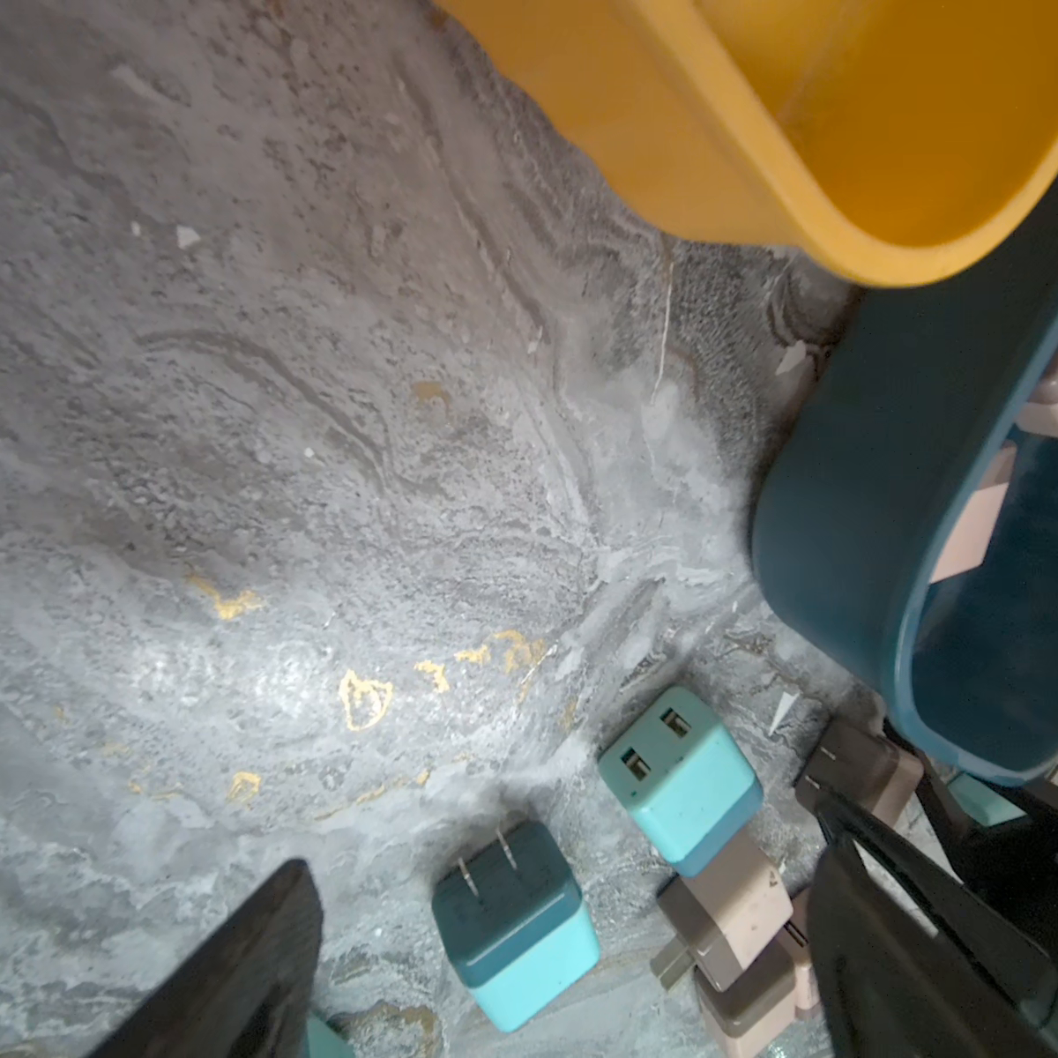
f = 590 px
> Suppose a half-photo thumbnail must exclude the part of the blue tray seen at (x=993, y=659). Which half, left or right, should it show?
left
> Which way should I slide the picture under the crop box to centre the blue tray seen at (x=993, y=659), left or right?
left
